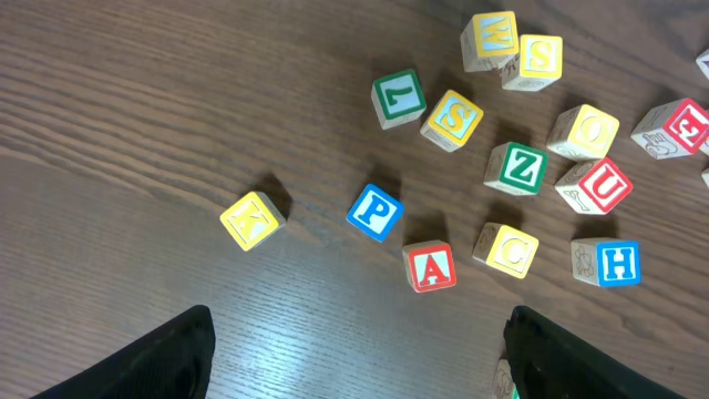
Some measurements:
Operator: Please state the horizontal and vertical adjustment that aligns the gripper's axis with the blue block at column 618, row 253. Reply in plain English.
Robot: To center the blue block at column 618, row 253 on the tool axis, the gripper moves 18.4 cm to the right and 7.1 cm down.
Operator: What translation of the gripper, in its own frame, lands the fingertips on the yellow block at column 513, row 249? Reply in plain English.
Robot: Shift 10.8 cm to the right, 6.8 cm down and 13.7 cm forward.
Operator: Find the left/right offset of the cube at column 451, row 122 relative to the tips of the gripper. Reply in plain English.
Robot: 6.5 cm to the right, approximately.
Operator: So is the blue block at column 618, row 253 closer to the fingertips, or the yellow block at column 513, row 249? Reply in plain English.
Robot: The yellow block is nearer.
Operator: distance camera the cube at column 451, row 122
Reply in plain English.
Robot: 24.8 cm from the camera.
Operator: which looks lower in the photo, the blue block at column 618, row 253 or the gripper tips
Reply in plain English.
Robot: In the photo, the gripper tips appear lower than the blue block at column 618, row 253.
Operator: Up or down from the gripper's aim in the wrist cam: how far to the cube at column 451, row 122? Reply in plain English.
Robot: You need 1.1 cm up.
